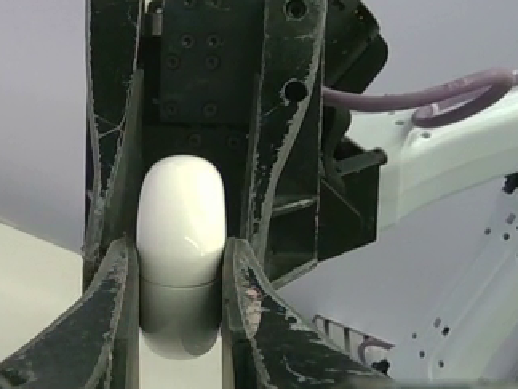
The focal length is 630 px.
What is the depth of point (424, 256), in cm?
83.6
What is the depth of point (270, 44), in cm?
21.8
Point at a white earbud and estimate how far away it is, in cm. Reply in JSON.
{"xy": [181, 205], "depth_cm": 13.9}
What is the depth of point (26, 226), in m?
0.923
